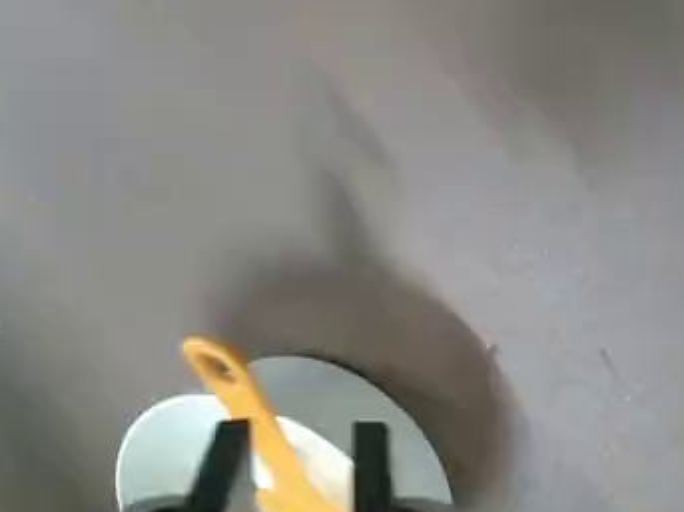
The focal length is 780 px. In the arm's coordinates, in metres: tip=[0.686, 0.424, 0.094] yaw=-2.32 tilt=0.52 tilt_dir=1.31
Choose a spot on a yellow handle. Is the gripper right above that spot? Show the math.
Yellow handle: pixel (292, 499)
Where the gripper would land: (451, 278)
Offset right in the image ~ -0.032 m
Offset up in the image ~ -0.060 m
Image right, in the arm's axes = (cos(yaw), sin(yaw)) = (cos(-2.32), sin(-2.32)) = (-0.681, -0.732)
Image up, in the arm's axes = (-sin(yaw), cos(yaw)) = (0.732, -0.681)
Move = offset right * image right + offset up * image up = -0.032 * (-0.681, -0.732) + (-0.060) * (0.732, -0.681) = (-0.022, 0.064) m
Target = tip + move = (0.686, 0.424) + (-0.022, 0.064) = (0.664, 0.488) m
Distance to move = sqrt((-0.022)**2 + 0.064**2) = 0.068 m
Lined up (within 0.02 m)? 0.068 >= 0.02, so no
